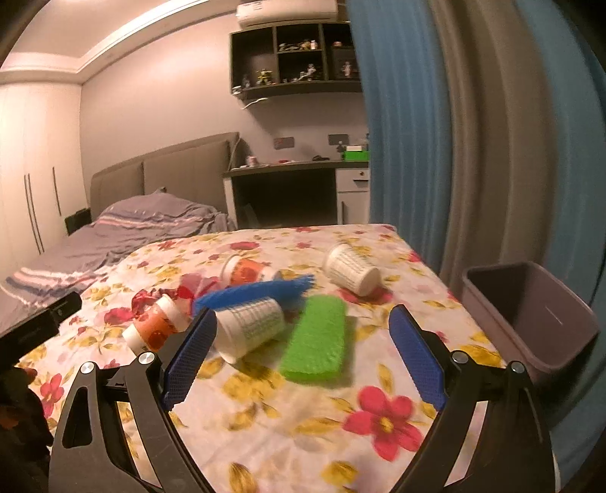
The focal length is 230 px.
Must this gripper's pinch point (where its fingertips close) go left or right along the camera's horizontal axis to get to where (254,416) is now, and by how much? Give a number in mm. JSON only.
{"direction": "left", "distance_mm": 45}

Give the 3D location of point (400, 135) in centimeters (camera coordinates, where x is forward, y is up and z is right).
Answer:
(81.1, 46.1, 40.6)

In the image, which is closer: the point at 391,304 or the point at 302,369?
the point at 302,369

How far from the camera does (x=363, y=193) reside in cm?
140.9

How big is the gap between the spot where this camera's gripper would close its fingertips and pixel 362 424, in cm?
13.9

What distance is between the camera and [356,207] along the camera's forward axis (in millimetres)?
1450

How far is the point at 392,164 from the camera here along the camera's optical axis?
971mm

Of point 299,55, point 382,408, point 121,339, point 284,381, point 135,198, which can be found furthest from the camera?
point 135,198

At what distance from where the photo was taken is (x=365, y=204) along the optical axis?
1.43 m

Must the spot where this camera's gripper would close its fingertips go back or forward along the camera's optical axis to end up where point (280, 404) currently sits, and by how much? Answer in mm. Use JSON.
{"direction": "forward", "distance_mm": 64}

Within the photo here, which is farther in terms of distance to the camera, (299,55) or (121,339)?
(299,55)

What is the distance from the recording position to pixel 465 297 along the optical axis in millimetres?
288

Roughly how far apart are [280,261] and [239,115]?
1.79 metres

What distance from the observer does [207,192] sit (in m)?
1.67

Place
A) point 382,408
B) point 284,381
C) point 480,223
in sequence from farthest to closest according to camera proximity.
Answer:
point 480,223 > point 284,381 > point 382,408

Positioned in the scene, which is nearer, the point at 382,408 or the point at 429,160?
the point at 382,408

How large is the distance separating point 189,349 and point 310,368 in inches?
6.36

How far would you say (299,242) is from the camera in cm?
59.2

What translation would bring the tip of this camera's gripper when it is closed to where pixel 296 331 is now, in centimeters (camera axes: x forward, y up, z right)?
(13.2, -6.0, -0.6)

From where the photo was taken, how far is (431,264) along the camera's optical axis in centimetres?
63.4

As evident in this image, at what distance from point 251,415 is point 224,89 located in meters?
2.23

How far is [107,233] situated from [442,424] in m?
2.00

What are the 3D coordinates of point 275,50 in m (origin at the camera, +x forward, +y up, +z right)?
(1.300, 1.506, -0.192)

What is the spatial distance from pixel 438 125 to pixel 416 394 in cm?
61.5

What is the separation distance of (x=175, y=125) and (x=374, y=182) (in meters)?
1.85

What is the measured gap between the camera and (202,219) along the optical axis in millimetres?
1401

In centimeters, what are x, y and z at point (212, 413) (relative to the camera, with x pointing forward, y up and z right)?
(18.0, -16.3, -8.8)
